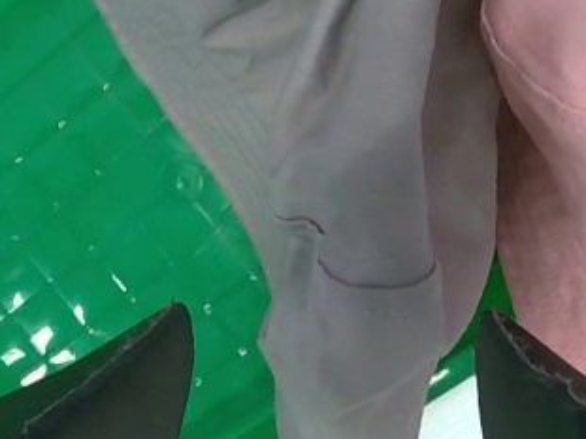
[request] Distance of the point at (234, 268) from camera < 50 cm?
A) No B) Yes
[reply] B)
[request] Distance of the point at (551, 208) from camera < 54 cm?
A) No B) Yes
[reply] B)
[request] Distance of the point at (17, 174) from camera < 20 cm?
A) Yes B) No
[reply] B)
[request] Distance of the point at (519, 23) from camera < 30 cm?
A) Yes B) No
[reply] A)
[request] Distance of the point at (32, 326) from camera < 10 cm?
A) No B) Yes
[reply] A)
